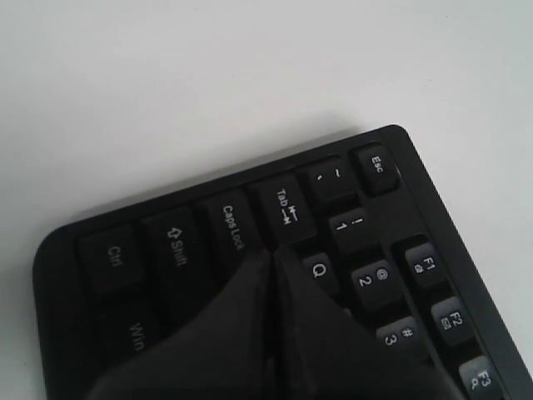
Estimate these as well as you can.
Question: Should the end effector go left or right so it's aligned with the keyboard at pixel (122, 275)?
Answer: left

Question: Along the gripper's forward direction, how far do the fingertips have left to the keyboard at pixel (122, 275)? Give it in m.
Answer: 0.008 m

